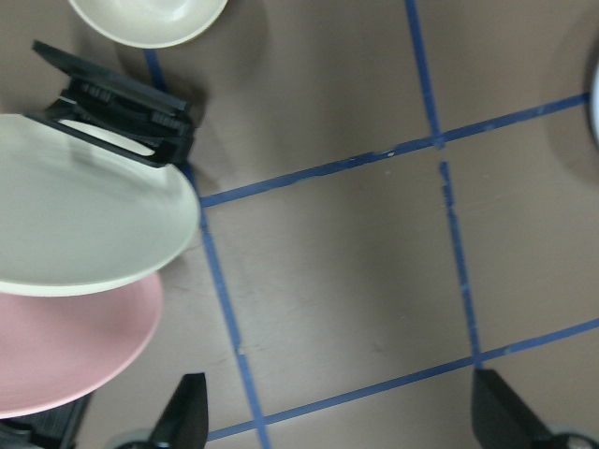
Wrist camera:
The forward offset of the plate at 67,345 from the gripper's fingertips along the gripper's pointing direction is 15.3 cm.
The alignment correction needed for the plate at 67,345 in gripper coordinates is 18.6 cm to the left and 4.8 cm down.
